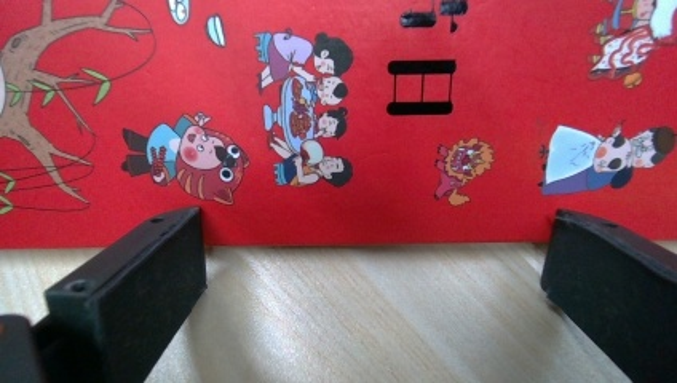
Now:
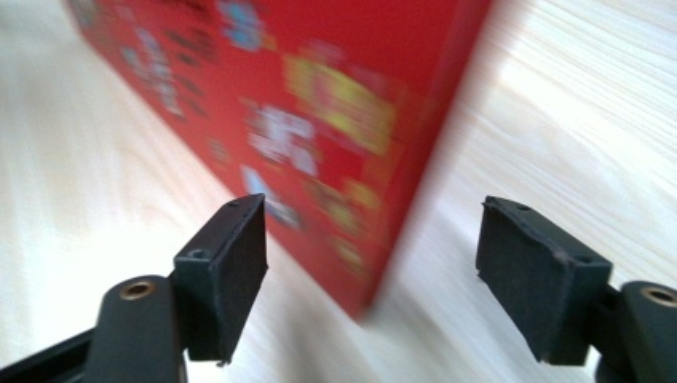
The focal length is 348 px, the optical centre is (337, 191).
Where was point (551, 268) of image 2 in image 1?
on the gripper
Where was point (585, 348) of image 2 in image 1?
on the gripper
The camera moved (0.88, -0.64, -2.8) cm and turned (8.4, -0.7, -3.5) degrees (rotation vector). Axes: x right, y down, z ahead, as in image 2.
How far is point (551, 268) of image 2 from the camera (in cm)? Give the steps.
In image 1: it moves with the camera, so can't triangulate
Estimated depth ≈ 6.7 cm
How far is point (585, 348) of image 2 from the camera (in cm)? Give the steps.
In image 1: it moves with the camera, so can't triangulate
Estimated depth ≈ 6.7 cm
